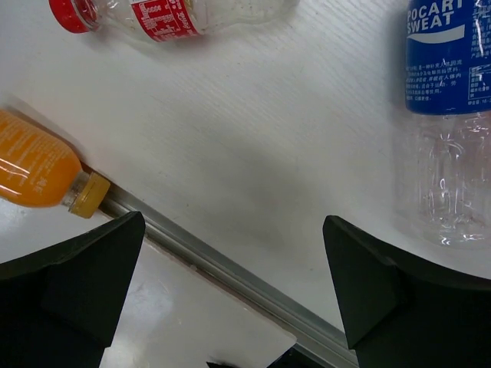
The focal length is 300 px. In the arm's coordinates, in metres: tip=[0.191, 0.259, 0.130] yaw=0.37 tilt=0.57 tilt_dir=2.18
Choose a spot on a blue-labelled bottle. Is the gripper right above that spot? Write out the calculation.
Blue-labelled bottle: pixel (449, 31)
Where the gripper would land: (259, 162)
Error right in the picture ≈ 0.115 m
Error up in the picture ≈ 0.096 m
Picture right, in the arm's axes = (cos(yaw), sin(yaw)) = (cos(0.37), sin(0.37)) = (0.932, 0.362)
Picture up, in the arm's axes = (-sin(yaw), cos(yaw)) = (-0.362, 0.932)
Move = error right × picture right + error up × picture up = 0.115 × (0.932, 0.362) + 0.096 × (-0.362, 0.932) = (0.072, 0.131) m
Target = tip + move = (0.191, 0.259) + (0.072, 0.131) = (0.263, 0.390) m
Length of the move = √(0.072² + 0.131²) = 0.149 m
Lined up (within 0.02 m)? 0.149 ≥ 0.02, so no
